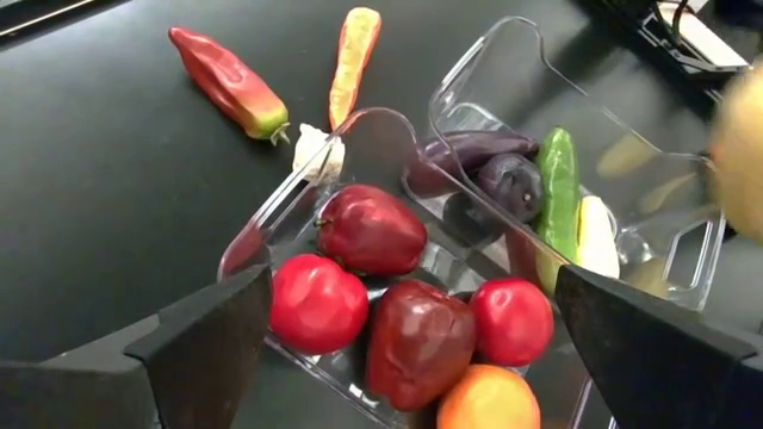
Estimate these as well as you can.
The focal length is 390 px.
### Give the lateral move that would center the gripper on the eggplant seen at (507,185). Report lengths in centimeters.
Best guess: 9.4cm to the right.

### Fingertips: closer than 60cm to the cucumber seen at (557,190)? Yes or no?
Yes

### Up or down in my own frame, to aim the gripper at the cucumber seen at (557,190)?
The gripper should go down.

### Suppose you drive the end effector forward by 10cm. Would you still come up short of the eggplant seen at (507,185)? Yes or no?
Yes

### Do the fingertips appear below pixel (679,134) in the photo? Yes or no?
Yes.

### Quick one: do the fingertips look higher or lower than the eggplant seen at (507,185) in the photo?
The fingertips are lower in the photo.

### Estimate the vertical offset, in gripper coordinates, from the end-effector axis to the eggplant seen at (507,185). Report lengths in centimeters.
You'd move 3.1cm down.

